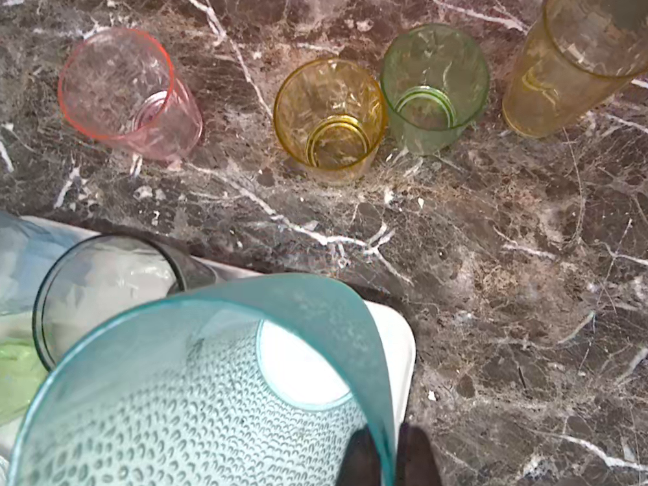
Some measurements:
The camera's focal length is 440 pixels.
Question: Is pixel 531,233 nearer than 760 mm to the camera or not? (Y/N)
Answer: Y

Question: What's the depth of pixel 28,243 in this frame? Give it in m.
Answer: approximately 0.351 m

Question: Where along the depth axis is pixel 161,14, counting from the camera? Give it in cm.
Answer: approximately 44.6 cm

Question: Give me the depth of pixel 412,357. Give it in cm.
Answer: approximately 36.5 cm

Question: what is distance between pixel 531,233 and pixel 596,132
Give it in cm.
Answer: approximately 11.6 cm

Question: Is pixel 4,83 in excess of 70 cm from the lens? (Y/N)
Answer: N

